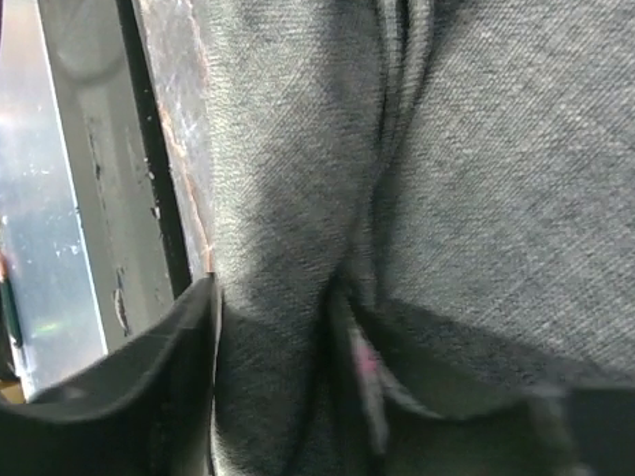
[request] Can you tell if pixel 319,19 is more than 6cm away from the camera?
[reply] Yes.
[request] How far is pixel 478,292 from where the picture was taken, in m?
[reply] 0.117m.
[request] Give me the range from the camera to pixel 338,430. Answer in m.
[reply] Roughly 0.123m.
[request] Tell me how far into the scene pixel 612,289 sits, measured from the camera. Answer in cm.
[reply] Roughly 9.7cm.
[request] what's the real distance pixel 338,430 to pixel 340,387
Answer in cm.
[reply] About 1.1cm, straight-line.
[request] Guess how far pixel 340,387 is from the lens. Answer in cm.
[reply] That's 12.1cm.
